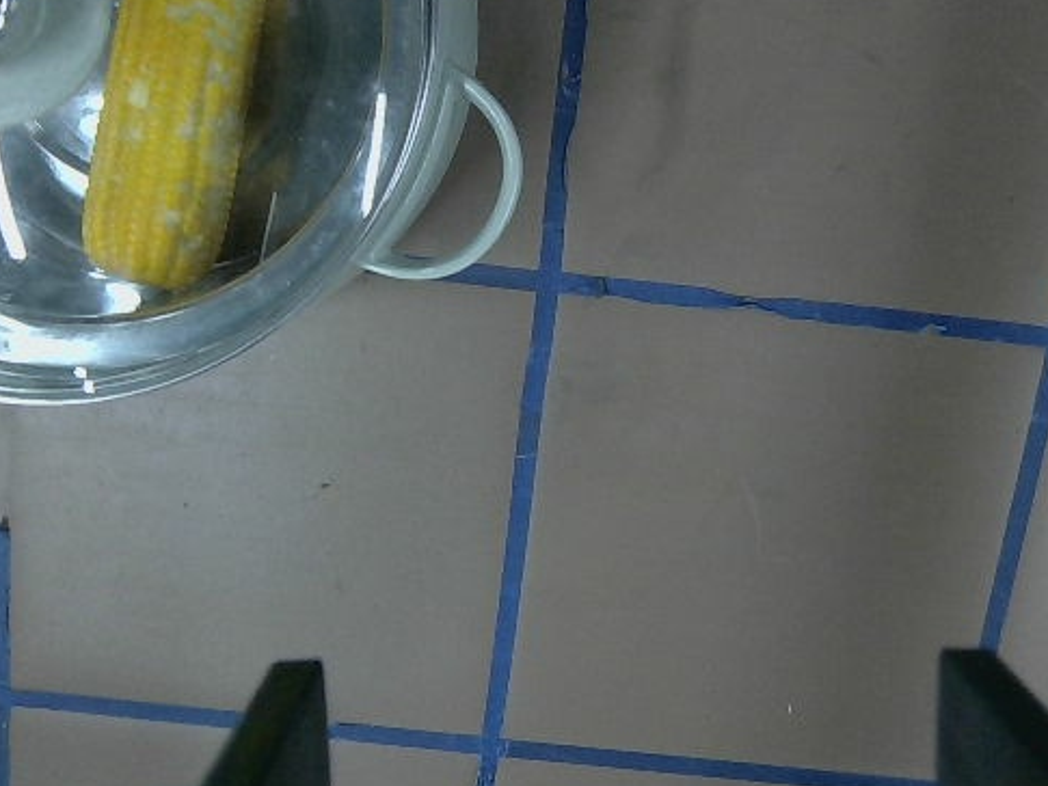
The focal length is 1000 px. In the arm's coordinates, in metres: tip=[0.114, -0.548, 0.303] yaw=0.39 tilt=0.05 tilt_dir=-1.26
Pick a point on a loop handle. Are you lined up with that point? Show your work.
Loop handle: at (472, 193)
Going straight down, the gripper lands at: (582, 348)
Error right in the image ≈ -0.047 m
Error up in the image ≈ 0.071 m
Image right, in the arm's axes = (cos(yaw), sin(yaw)) = (cos(0.39), sin(0.39)) = (0.925, 0.380)
Image up, in the arm's axes = (-sin(yaw), cos(yaw)) = (-0.380, 0.925)
Move = error right × image right + error up × image up = -0.047 × (0.925, 0.380) + 0.071 × (-0.380, 0.925) = (-0.070, 0.048) m
New position = tip + move = (0.114, -0.548) + (-0.070, 0.048) = (0.044, -0.500) m
Distance to move = √((-0.070)² + 0.048²) = 0.085 m
Lined up (within 0.02 m)? 0.085 ≥ 0.02, so no
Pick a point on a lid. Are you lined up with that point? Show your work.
Lid: at (342, 52)
Going straight down, the gripper lands at: (582, 348)
Error right in the image ≈ -0.091 m
Error up in the image ≈ 0.127 m
Image right, in the arm's axes = (cos(yaw), sin(yaw)) = (cos(0.39), sin(0.39)) = (0.925, 0.380)
Image up, in the arm's axes = (-sin(yaw), cos(yaw)) = (-0.380, 0.925)
Move = error right × image right + error up × image up = -0.091 × (0.925, 0.380) + 0.127 × (-0.380, 0.925) = (-0.132, 0.083) m
New position = tip + move = (0.114, -0.548) + (-0.132, 0.083) = (-0.018, -0.465) m
Distance to move = √((-0.132)² + 0.083²) = 0.156 m
Lined up (within 0.02 m)? 0.156 ≥ 0.02, so no
